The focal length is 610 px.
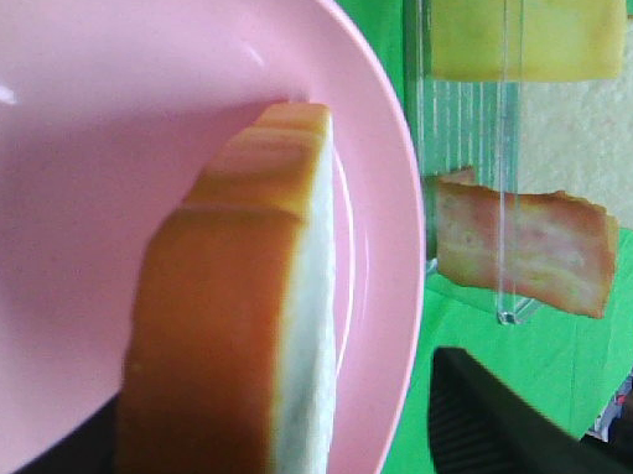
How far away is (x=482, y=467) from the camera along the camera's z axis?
93 mm

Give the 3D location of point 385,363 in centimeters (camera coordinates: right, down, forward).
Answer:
(2.6, 4.7, 23.0)

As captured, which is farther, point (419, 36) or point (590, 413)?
point (590, 413)

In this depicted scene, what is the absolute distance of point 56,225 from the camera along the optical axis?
14.4 centimetres

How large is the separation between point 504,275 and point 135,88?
6.32 inches

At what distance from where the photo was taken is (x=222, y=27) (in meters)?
0.16

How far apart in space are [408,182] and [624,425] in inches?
132.17

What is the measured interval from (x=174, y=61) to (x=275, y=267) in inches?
4.02

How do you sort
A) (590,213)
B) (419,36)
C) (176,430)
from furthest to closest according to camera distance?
(419,36) > (590,213) > (176,430)

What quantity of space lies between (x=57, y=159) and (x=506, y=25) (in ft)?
0.52

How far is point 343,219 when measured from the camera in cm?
21.8

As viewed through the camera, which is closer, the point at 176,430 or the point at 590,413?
the point at 176,430

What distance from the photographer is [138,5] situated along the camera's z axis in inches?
5.56

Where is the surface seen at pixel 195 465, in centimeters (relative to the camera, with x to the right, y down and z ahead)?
(-1.4, 2.6, 6.8)

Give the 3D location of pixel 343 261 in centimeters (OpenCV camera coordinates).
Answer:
(1.0, 0.9, 22.3)

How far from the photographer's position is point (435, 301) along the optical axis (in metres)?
0.30

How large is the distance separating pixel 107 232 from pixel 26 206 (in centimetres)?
2.1

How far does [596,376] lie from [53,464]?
55.0 centimetres

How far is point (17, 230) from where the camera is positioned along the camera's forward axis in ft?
0.45

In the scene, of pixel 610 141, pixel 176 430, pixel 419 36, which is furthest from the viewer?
pixel 610 141

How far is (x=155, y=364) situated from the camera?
0.07 meters

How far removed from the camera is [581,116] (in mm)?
310

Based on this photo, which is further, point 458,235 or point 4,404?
point 458,235
